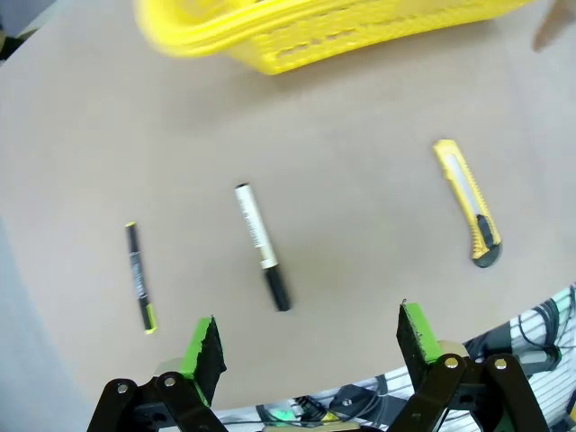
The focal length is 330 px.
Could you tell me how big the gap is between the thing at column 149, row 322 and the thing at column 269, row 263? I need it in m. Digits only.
0.126
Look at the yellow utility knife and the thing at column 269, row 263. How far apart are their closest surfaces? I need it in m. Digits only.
0.185
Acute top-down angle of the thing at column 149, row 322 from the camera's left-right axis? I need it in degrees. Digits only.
83
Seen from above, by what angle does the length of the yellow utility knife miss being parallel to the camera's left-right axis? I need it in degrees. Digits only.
66
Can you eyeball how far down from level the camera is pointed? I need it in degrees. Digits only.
80
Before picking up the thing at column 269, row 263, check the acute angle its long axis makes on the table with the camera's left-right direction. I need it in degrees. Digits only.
71
